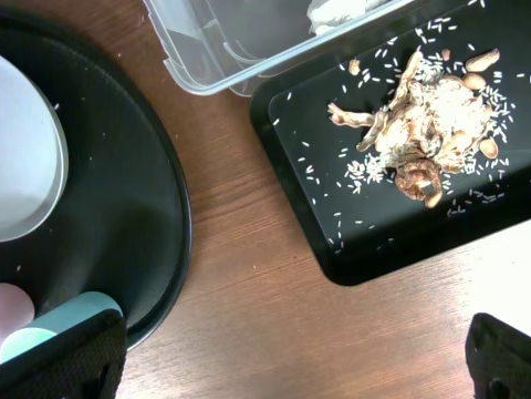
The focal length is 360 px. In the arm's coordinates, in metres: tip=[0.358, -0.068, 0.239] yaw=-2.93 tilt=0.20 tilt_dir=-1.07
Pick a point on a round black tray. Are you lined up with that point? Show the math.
Round black tray: at (110, 247)
Going straight down, the gripper lands at: (311, 176)
Gap right in the picture ≈ -0.205 m
Gap up in the picture ≈ -0.077 m
Picture right, in the arm's axes = (cos(yaw), sin(yaw)) = (cos(-2.93), sin(-2.93)) = (-0.978, -0.210)
Picture up, in the arm's axes = (-sin(yaw), cos(yaw)) = (0.210, -0.978)
Move = gap right × picture right + gap up × picture up = -0.205 × (-0.978, -0.210) + (-0.077) × (0.210, -0.978) = (0.184, 0.118) m
New position = tip + move = (0.358, -0.068) + (0.184, 0.118) = (0.542, 0.050) m
Length of the move = √(0.184² + 0.118²) = 0.219 m
Lined up (within 0.02 m)? 0.219 ≥ 0.02, so no
